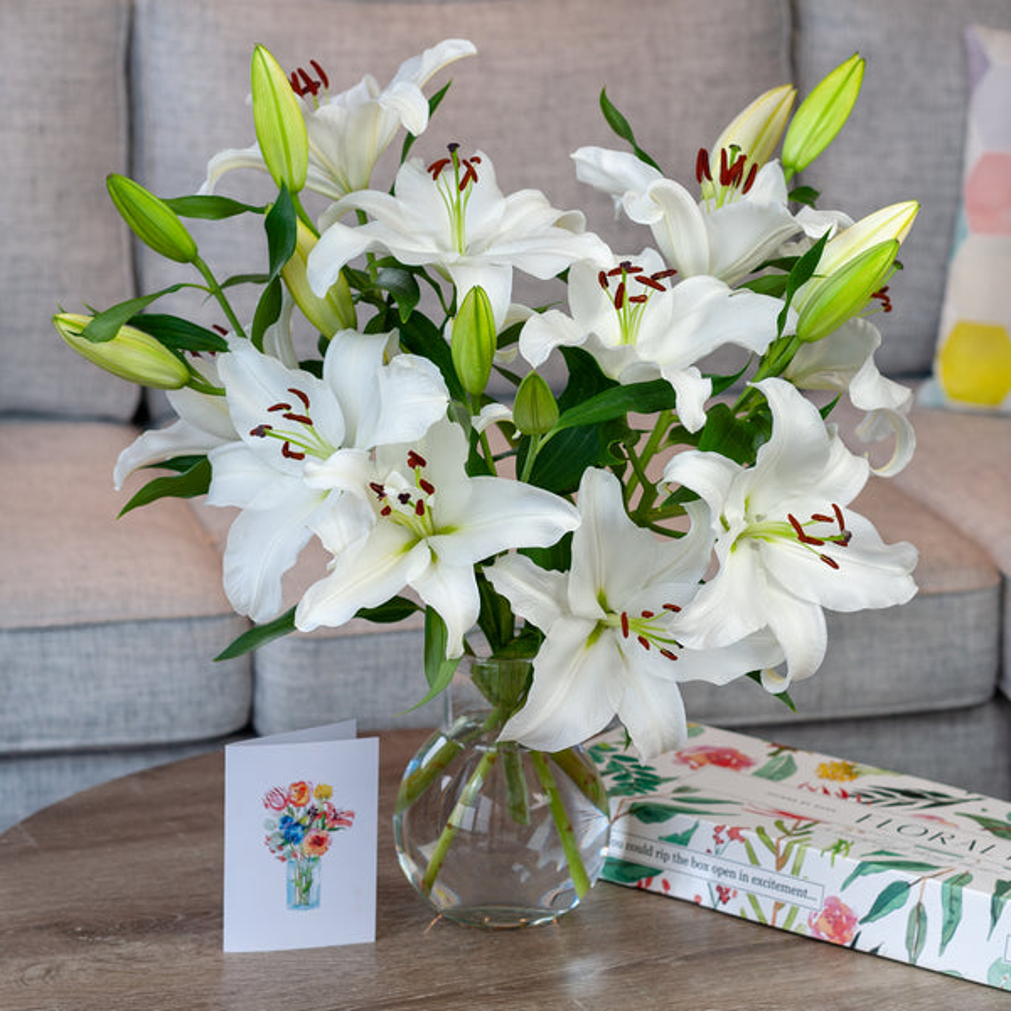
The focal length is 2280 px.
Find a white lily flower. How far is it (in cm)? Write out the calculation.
Location: (789, 538)
Opposite edges: (782, 379), (786, 686)
Size in the image = sqrt((786 - 782)**2 + (686 - 379)**2) = 307 px
True size ~ 17.8 cm
Distance = focal length * true size / size in the image = 2280 * 17.8 / 307 = 132.2 cm
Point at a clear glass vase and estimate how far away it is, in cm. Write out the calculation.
Location: (499, 819)
Opposite edges: (452, 715), (546, 920)
Size in the image = sqrt((546 - 452)**2 + (920 - 715)**2) = 226 px
True size ~ 14.9 cm
Distance = focal length * true size / size in the image = 2280 * 14.9 / 226 = 150.3 cm
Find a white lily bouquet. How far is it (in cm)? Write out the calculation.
Location: (533, 472)
Opposite edges: (61, 317), (910, 546)
Size in the image = sqrt((910 - 61)**2 + (546 - 317)**2) = 879 px
True size ~ 51.7 cm
Distance = focal length * true size / size in the image = 2280 * 51.7 / 879 = 134.1 cm
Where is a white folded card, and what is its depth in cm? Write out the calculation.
Location: (300, 839)
Opposite edges: (288, 947), (312, 728)
Size in the image = sqrt((312 - 288)**2 + (947 - 728)**2) = 220 px
True size ~ 14.4 cm
Distance = focal length * true size / size in the image = 2280 * 14.4 / 220 = 149.2 cm
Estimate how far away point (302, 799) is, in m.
1.483
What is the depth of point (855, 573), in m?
1.344
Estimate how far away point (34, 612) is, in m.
2.089
